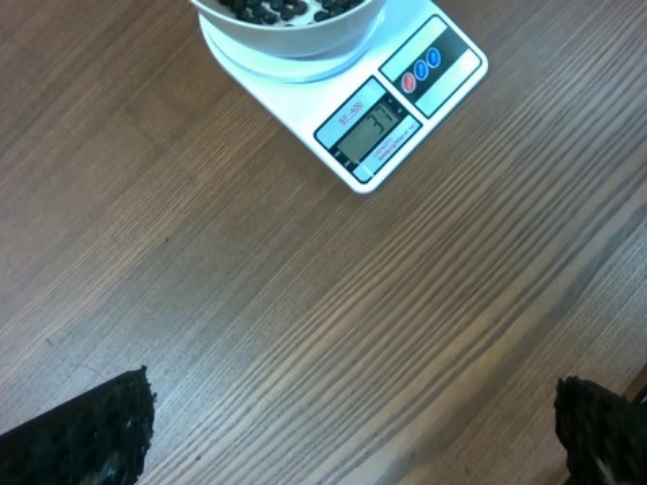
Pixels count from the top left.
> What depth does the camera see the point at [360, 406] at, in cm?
Maybe 32.4 cm.
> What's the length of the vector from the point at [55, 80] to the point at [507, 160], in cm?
Straight line: 36.4 cm.
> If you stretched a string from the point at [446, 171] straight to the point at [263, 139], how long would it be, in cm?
~14.6 cm
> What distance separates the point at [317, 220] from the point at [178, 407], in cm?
approx 17.3 cm
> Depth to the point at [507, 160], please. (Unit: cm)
Roughly 33.4 cm from the viewpoint.
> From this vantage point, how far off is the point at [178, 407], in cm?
33.4 cm or so.
